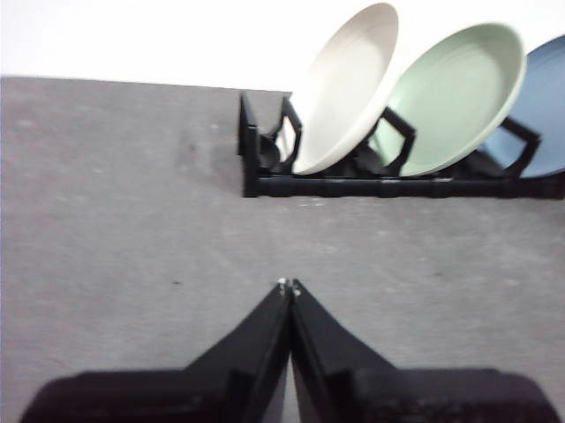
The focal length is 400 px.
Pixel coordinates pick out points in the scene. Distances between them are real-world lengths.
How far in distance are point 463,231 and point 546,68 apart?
0.294 meters

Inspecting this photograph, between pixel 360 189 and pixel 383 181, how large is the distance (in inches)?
1.11

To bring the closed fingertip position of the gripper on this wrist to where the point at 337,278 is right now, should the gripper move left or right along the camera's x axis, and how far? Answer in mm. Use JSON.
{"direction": "right", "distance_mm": 40}

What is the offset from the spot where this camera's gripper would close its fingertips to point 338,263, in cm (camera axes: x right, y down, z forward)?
(4.3, 1.8, 21.3)

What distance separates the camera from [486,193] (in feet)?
1.582

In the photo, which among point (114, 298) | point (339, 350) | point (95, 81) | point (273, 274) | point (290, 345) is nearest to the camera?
point (339, 350)

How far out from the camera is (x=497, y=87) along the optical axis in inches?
17.08

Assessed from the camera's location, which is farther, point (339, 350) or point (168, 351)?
point (168, 351)

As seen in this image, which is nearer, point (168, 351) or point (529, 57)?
point (168, 351)

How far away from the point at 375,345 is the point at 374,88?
0.817 ft

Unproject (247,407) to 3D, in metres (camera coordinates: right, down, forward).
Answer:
(-0.007, 0.034, 0.069)

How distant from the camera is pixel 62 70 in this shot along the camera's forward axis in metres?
0.683

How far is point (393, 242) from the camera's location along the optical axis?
382 millimetres

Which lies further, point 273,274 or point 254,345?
point 273,274

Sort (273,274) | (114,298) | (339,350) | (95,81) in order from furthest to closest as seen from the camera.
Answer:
(95,81), (273,274), (114,298), (339,350)

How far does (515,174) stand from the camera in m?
0.481

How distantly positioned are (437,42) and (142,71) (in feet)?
1.597

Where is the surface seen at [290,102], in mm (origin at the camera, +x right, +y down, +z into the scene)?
(2, -128, 465)

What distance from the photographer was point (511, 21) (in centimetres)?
78.2

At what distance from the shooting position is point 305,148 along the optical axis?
453 mm

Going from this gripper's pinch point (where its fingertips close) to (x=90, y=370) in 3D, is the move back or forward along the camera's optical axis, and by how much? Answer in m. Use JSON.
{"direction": "forward", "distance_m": 0.105}

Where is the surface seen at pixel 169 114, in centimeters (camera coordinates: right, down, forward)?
(-17.6, -14.5, 59.4)

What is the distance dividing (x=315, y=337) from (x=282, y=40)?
2.337ft

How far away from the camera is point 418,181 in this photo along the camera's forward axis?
1.510 ft

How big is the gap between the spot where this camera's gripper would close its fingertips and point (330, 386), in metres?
0.064

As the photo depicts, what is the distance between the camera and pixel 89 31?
65.9cm

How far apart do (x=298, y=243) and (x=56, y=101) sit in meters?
0.451
